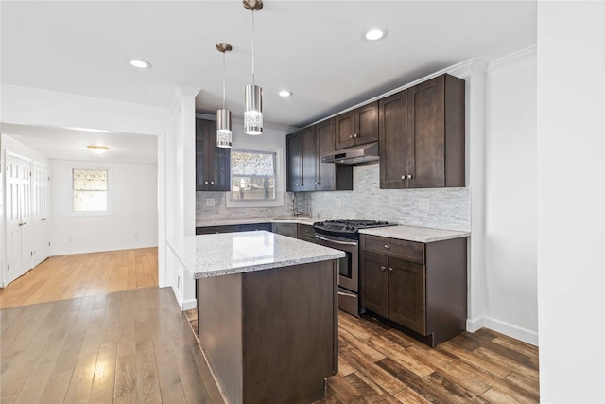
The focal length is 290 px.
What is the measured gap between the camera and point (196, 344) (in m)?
2.51

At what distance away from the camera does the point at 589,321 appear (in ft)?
1.83

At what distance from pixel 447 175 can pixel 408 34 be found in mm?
1186

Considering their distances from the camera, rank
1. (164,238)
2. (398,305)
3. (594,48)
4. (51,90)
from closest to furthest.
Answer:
(594,48) < (398,305) < (51,90) < (164,238)

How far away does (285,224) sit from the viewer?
422cm

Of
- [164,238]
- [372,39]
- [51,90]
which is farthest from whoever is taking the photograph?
[164,238]

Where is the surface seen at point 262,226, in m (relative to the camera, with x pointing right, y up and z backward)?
(-0.58, -0.35, -4.21)

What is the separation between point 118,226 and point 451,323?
25.1 feet

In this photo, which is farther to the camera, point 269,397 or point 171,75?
point 171,75

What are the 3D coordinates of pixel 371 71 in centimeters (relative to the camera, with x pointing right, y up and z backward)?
(66, 127, -283)

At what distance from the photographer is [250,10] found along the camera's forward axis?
1893mm

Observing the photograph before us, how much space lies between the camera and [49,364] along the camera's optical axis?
2.21m

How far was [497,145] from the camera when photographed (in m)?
2.64

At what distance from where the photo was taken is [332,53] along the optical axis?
8.13 feet

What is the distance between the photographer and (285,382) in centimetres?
169

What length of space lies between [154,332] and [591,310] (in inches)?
122

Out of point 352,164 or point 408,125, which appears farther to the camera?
point 352,164

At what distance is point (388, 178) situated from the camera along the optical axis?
10.1ft

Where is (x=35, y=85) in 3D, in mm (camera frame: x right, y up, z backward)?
(-2836, 1235, -3096)

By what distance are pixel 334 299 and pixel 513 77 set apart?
244 cm

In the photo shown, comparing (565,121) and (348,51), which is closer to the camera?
(565,121)

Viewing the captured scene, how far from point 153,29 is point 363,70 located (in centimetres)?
181

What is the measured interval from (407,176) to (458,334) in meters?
1.52
